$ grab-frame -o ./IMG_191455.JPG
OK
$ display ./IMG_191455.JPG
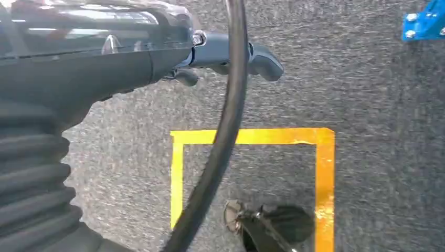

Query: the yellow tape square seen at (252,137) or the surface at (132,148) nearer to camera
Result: the yellow tape square seen at (252,137)
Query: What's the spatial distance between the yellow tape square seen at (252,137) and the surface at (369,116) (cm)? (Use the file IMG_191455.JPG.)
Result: 22.7 cm
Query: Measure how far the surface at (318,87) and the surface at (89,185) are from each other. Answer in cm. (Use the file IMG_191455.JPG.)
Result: 67.6 cm
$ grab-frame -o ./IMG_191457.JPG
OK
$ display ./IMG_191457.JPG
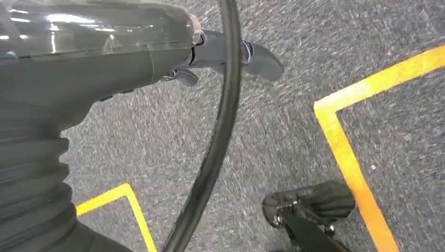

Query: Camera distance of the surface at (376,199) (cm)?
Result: 37.6 cm
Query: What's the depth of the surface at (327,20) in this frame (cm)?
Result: 42.9 cm
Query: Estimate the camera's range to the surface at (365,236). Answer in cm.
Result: 37.9 cm
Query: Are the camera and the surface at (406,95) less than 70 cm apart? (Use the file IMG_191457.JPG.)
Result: yes
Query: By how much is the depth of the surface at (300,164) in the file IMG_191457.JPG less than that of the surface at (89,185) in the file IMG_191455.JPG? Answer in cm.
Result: 22.9 cm
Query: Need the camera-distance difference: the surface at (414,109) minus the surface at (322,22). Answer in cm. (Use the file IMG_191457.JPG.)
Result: -7.2 cm
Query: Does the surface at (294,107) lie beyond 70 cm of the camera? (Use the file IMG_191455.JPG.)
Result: no
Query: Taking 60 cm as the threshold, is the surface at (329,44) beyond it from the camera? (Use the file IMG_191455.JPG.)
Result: no
